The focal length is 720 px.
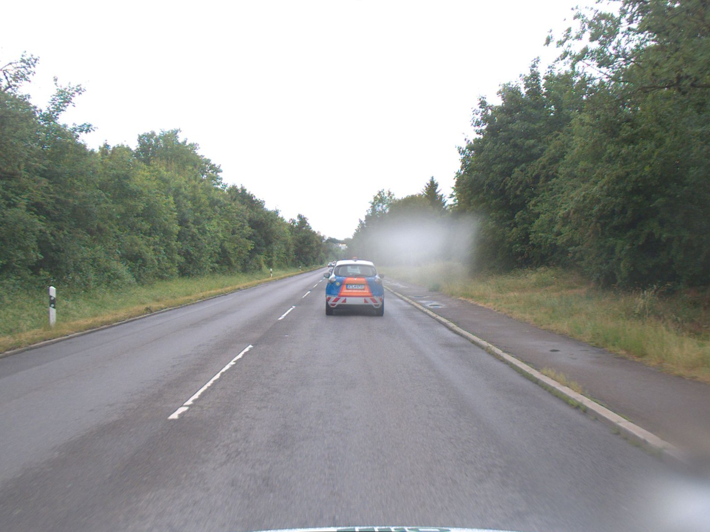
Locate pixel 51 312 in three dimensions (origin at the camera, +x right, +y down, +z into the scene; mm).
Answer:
(-8345, 1227, 19730)

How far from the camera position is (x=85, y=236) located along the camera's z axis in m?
29.0

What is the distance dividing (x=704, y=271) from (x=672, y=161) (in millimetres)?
3227

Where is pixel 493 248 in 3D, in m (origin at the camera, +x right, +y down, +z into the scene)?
(6.77, -0.84, 35.02)

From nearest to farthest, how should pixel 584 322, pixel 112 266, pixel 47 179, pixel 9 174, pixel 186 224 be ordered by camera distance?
1. pixel 584 322
2. pixel 9 174
3. pixel 47 179
4. pixel 112 266
5. pixel 186 224

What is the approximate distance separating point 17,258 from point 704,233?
2028cm

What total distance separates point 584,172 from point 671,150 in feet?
16.4

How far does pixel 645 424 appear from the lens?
21.7ft

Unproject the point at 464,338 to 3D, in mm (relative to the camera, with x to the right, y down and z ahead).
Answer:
(2246, 1412, 14640)

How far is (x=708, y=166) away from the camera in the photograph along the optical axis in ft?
68.7

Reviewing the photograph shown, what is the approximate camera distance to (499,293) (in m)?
26.3

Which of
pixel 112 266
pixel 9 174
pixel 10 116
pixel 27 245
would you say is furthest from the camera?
pixel 112 266

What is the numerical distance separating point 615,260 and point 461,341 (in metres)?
9.36

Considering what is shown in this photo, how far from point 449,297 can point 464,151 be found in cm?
1116

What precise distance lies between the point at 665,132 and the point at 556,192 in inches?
409

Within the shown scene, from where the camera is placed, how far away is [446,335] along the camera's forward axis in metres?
15.2

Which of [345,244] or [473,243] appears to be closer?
[345,244]

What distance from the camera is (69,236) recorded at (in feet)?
88.0

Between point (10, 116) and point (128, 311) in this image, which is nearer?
point (10, 116)

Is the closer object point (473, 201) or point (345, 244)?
point (345, 244)

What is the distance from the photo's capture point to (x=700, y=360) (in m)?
10.0

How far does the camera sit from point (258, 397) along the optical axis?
26.0 ft

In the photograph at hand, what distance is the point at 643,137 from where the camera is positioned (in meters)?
21.0
